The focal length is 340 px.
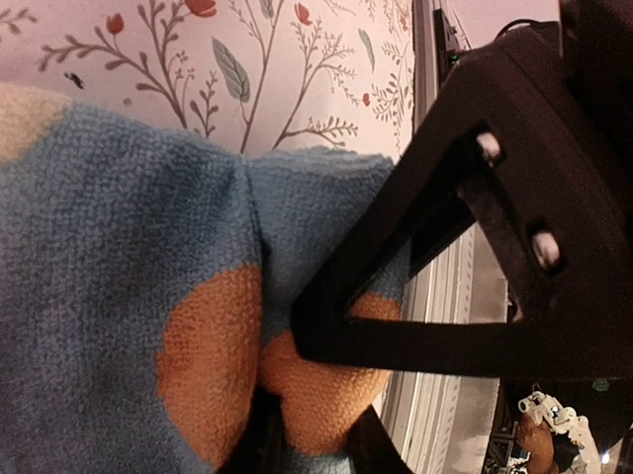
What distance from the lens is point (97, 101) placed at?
0.214 ft

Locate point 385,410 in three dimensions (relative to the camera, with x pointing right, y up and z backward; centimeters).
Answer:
(4.9, -12.1, -20.4)

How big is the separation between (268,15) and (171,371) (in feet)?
0.409

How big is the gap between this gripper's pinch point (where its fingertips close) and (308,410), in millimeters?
26

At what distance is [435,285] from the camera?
23.3 cm

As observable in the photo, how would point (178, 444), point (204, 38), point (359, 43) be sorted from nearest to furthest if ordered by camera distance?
point (178, 444) < point (204, 38) < point (359, 43)

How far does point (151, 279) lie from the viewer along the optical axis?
64 mm

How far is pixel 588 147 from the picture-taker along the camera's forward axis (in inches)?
1.37

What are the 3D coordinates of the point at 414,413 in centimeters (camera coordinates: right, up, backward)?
(7.1, -12.7, -20.5)

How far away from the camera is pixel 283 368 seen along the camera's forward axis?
74 mm

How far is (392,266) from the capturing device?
0.251 ft

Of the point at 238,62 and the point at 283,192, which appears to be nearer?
the point at 283,192

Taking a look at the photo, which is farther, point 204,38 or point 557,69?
point 204,38

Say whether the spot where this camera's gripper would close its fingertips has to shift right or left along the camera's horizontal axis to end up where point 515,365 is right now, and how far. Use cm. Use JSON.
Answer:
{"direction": "right", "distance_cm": 3.0}

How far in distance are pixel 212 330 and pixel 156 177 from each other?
0.110 ft

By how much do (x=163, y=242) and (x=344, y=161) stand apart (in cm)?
4.2

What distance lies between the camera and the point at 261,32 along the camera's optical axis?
0.109 meters

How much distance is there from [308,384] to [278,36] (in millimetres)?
120

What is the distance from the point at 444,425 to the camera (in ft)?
0.848

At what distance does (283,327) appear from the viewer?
0.078 m

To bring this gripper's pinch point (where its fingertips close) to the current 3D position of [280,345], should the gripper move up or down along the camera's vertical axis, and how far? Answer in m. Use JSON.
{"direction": "up", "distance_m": 0.025}

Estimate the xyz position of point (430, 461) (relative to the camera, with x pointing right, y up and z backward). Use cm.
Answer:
(10.2, -20.0, -23.5)

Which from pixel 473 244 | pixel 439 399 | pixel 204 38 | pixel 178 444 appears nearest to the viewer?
pixel 178 444

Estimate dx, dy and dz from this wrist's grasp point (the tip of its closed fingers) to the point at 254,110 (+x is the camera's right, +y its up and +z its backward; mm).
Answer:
(-20, 92, -12)

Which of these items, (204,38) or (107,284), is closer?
(107,284)

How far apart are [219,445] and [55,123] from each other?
74 millimetres

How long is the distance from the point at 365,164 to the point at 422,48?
25.7 centimetres
